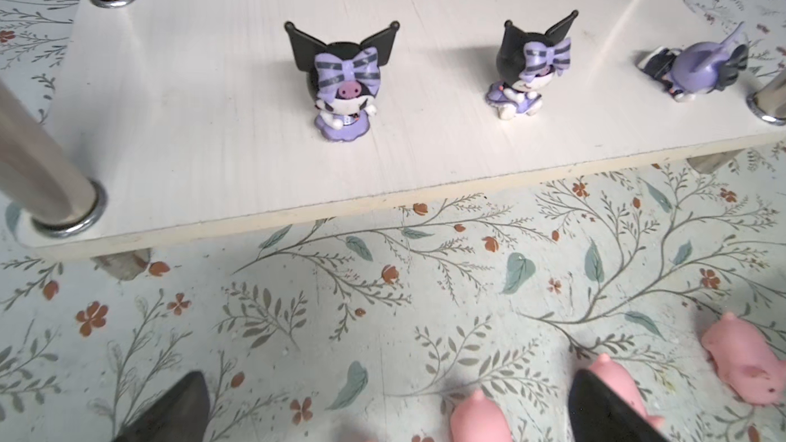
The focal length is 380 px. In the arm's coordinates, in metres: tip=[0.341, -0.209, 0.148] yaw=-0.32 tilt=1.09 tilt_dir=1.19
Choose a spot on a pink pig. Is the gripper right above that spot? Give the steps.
Pink pig: at (753, 371)
Where the gripper would land: (355, 434)
Gap right in the image ≈ 0.236 m
Gap up in the image ≈ 0.026 m
Image right, in the arm's axes = (cos(yaw), sin(yaw)) = (cos(-0.32), sin(-0.32)) = (0.949, -0.315)
Image up, in the arm's axes = (-sin(yaw), cos(yaw)) = (0.315, 0.949)
Move = gap right × image right + gap up × image up = 0.236 × (0.949, -0.315) + 0.026 × (0.315, 0.949) = (0.232, -0.050) m
New position = tip + move = (0.341, -0.209) + (0.232, -0.050) = (0.573, -0.259) m
Length of the move = √(0.232² + (-0.050)²) = 0.237 m
Lined up (within 0.02 m)? 0.237 ≥ 0.02, so no
